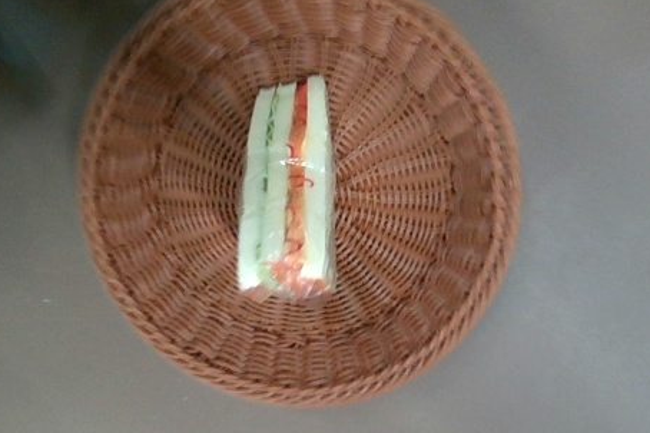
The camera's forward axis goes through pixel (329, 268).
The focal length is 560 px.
Query: so where's the sandwich relative to the camera? x, y, z please, in millimeters, axes x right, y down, z forward.
Result: (-25, -45, 323)
